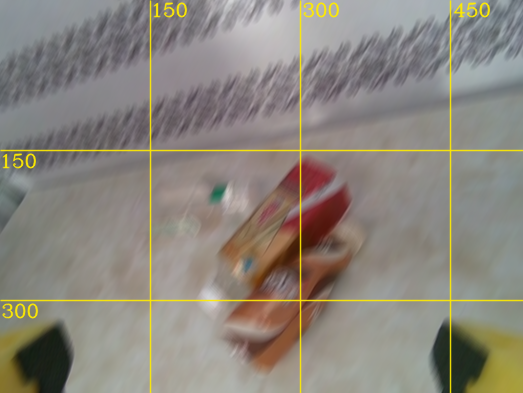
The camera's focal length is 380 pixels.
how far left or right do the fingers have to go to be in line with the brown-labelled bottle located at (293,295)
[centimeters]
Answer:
Right: 3.7 cm
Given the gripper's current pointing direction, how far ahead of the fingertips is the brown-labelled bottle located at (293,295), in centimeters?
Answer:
18.5 cm
